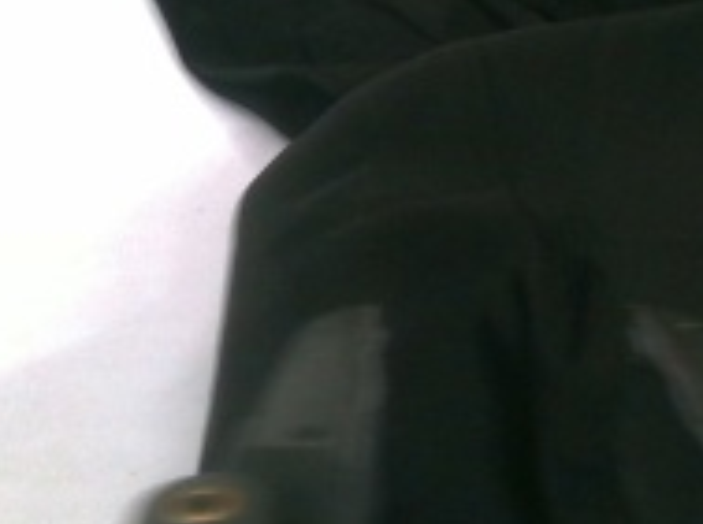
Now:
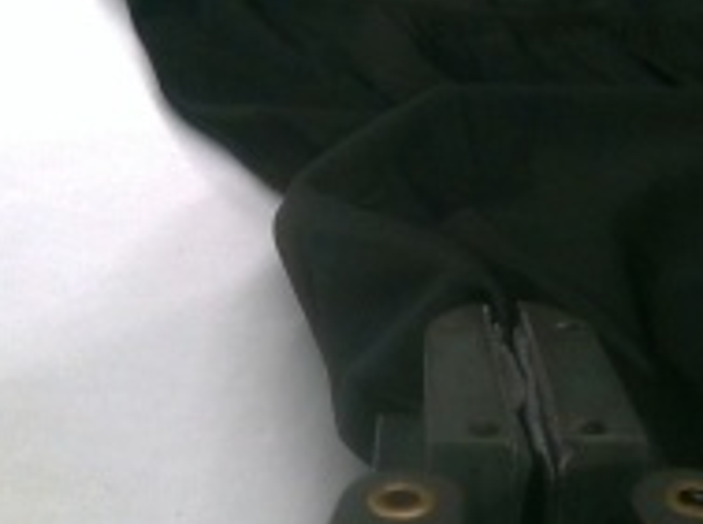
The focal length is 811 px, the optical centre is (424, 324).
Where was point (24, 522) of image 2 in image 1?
[45, 515]
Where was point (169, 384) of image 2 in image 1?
[195, 358]
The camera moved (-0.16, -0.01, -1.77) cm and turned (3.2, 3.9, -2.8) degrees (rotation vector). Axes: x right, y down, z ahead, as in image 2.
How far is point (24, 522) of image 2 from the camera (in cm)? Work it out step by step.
Match in image 1: (45, 515)
Lens distortion: small
With the camera's turn undone = (45, 515) rotated by (-3.2, -3.9, 2.8) degrees = (-41, 550)
Shift in x = -41 - 24 = -65 px
Pixels from centre = -41 - 424 = -465 px
Depth = (focal length · move right - pixels from centre · move ahead) / shift = (811 · (-0.16) - (-465) · (-1.77)) / (-65) = (-129.76 - 823.05) / (-65) = -952.81 / (-65) = 14.7 cm
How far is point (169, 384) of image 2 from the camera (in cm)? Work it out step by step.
Match in image 1: (195, 358)
Lens distortion: small
With the camera's turn undone = (195, 358) rotated by (-3.2, -3.9, 2.8) degrees = (131, 392)
Shift in x = 131 - 169 = -38 px
Pixels from centre = 131 - 424 = -293 px
Depth = (focal length · move right - pixels from centre · move ahead) / shift = (811 · (-0.16) - (-293) · (-1.77)) / (-38) = (-129.76 - 518.61) / (-38) = -648.37 / (-38) = 17.1 cm
